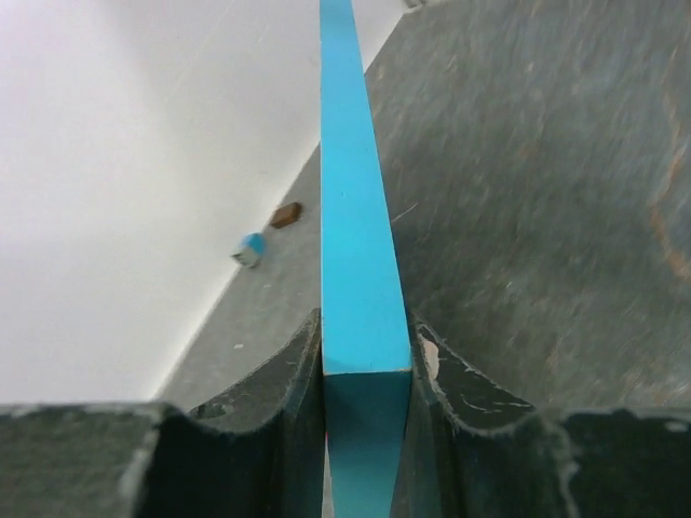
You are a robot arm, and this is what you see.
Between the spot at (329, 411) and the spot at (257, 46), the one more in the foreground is the spot at (329, 411).
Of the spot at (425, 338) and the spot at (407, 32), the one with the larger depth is the spot at (407, 32).
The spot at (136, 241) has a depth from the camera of 77 cm.
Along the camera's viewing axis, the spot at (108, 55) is 68 cm out.
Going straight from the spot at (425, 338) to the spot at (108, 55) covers 74 cm.
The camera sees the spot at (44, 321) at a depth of 74 cm.
